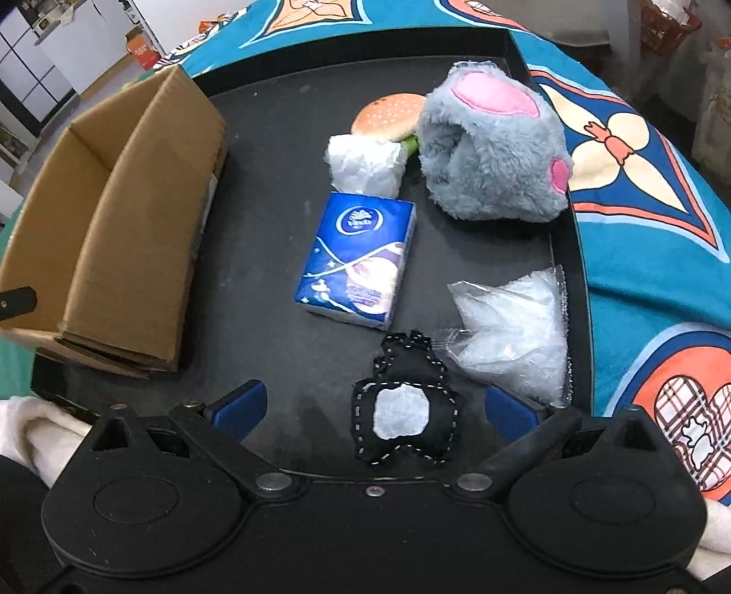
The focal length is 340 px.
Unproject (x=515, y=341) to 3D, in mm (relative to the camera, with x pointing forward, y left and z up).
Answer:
(139, -61, -17)

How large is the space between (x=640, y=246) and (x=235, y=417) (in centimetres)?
24.1

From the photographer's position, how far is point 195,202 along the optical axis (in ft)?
0.624

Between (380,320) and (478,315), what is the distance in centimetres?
4.8

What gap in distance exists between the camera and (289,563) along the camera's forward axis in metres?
0.037

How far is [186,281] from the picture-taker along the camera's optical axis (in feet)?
0.616

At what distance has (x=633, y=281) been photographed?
6.42 inches

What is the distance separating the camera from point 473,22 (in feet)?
0.872

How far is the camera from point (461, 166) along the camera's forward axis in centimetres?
15.4

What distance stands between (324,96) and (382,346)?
219 mm

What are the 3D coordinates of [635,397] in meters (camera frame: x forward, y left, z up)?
(0.152, -0.154, -0.057)

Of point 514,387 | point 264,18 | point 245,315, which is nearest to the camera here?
point 514,387

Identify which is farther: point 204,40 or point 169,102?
point 204,40

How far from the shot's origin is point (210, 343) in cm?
19.6

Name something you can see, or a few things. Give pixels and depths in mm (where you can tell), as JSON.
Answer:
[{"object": "blue tissue pack", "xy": [359, 261], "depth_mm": 173}, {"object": "clear plastic bag", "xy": [516, 338]}, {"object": "grey furry paw plush", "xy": [496, 146], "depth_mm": 132}, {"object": "small black stitched plush", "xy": [405, 411], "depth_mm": 148}, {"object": "burger plush", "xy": [389, 114], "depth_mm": 191}, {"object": "crumpled white bag", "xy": [366, 167], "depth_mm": 177}]

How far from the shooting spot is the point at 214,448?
0.065m

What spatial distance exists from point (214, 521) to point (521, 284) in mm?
148

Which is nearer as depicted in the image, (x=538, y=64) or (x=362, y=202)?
(x=362, y=202)
